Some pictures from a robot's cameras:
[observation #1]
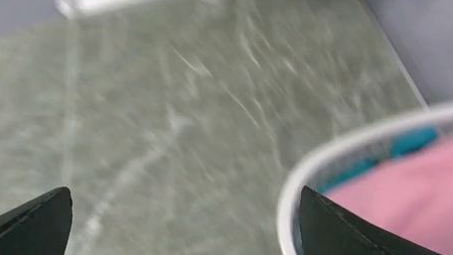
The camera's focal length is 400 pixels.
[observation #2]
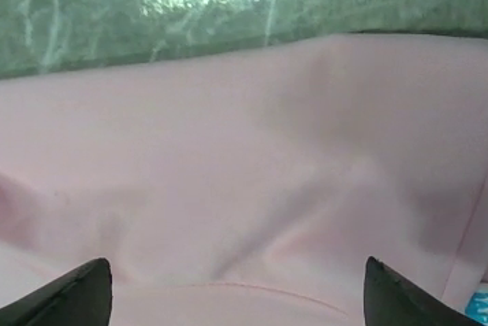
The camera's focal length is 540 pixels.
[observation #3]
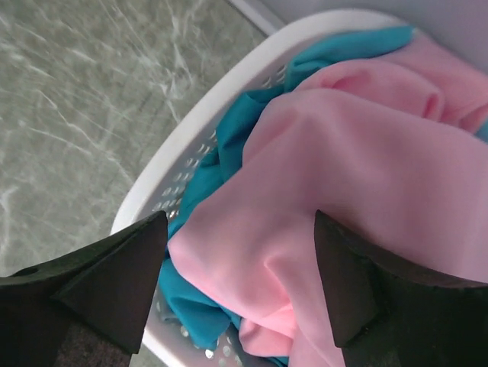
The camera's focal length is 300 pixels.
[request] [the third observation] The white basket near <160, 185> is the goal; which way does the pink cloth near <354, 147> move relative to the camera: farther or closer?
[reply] Farther.
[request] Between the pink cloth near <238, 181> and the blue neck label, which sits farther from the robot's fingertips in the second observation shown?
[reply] The blue neck label.
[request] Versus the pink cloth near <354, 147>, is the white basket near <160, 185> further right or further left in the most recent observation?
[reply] Left.
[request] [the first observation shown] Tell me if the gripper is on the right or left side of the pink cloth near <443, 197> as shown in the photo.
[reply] Left.
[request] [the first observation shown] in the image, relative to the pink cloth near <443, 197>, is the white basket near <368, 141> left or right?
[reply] Left.
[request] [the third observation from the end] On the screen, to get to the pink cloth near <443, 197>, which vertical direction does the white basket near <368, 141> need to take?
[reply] Down.
